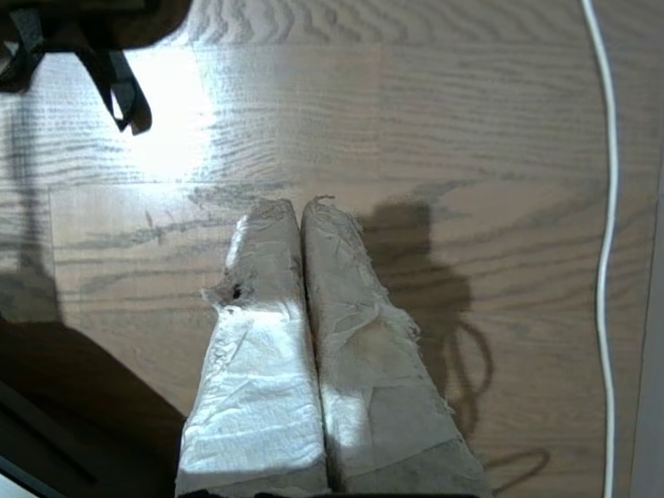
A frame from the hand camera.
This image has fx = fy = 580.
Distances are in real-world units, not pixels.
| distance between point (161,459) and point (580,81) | 569mm |
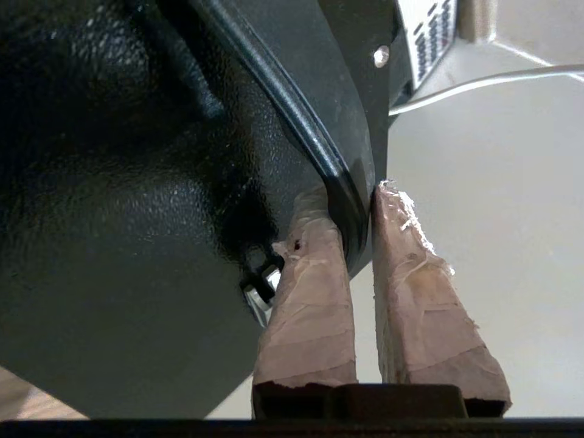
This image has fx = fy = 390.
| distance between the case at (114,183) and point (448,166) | 439mm |
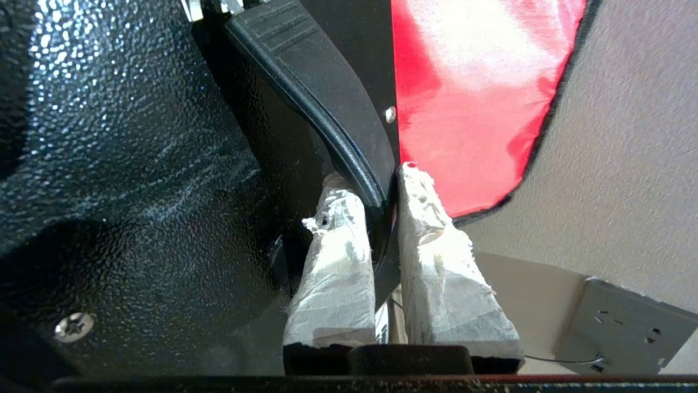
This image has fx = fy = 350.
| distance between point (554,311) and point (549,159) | 211mm |
